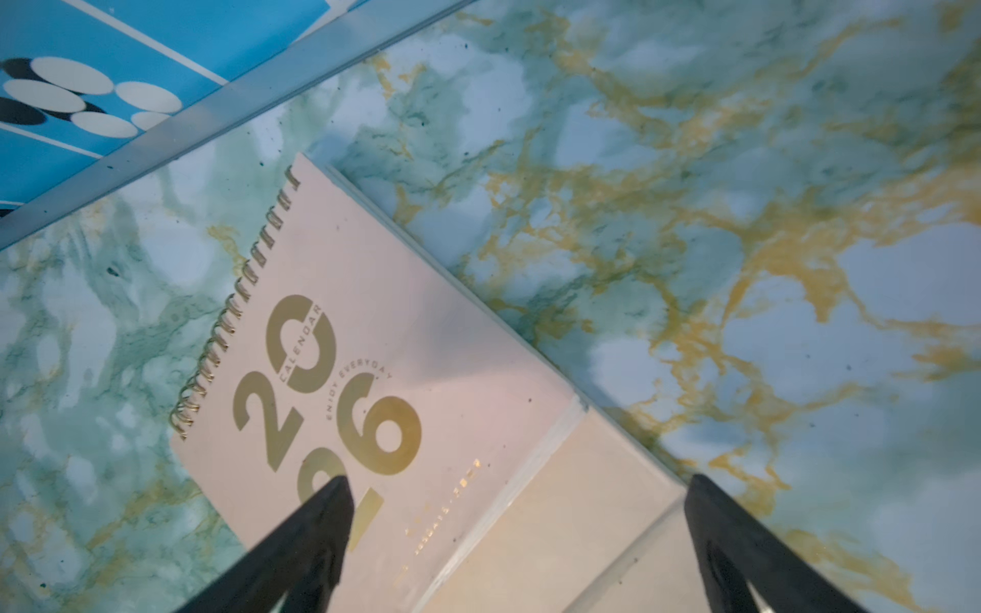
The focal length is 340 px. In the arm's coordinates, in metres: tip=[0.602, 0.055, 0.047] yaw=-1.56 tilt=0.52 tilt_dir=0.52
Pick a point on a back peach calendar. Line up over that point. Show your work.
Back peach calendar: pixel (372, 372)
Where the gripper would land: (526, 465)
Gap right in the picture ≈ -0.060 m
Gap up in the picture ≈ 0.025 m
Picture right, in the arm's axes = (cos(yaw), sin(yaw)) = (cos(-1.56), sin(-1.56)) = (0.011, -1.000)
Picture up, in the arm's axes = (-sin(yaw), cos(yaw)) = (1.000, 0.011)
Move = gap right × picture right + gap up × picture up = -0.060 × (0.011, -1.000) + 0.025 × (1.000, 0.011) = (0.024, 0.060) m
Goal = tip + move = (0.602, 0.055) + (0.024, 0.060) = (0.626, 0.115) m
Distance to move = √(0.024² + 0.060²) = 0.065 m
Lined up to begin with (within 0.02 m)? 0.065 ≥ 0.02, so no
